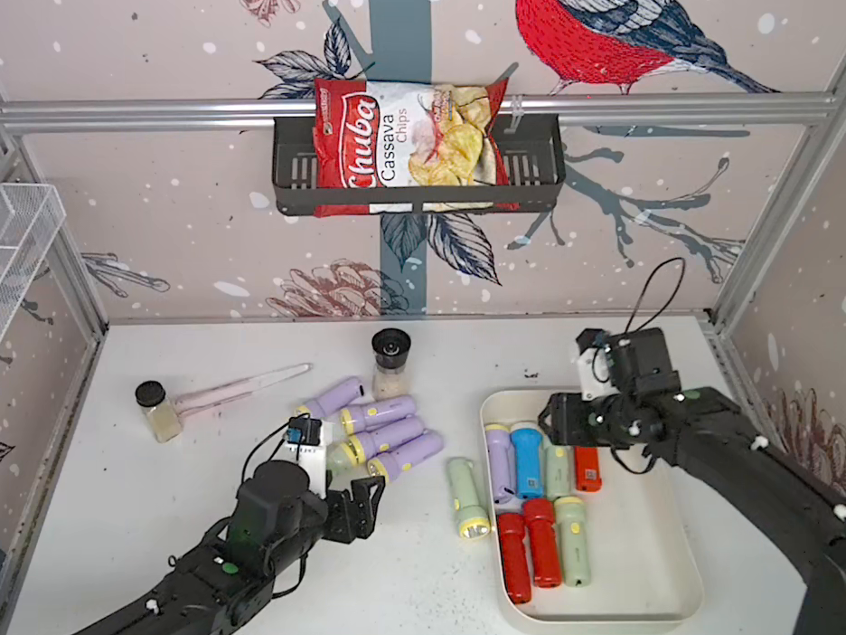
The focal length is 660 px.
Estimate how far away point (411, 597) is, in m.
0.90
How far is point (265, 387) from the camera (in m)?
1.13
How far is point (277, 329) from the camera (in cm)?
125.7
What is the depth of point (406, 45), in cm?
91.8
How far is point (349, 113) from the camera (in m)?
0.87
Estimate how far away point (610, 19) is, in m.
0.89
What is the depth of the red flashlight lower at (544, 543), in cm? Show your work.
Physical size: about 12.3 cm
Endpoints: (539, 499), (548, 587)
Apparent size = sqrt((548 - 539)^2 + (587 - 499)^2) = 88 px
Depth = focal length * physical size / apparent size = 660 * 12.3 / 88 = 92.3 cm
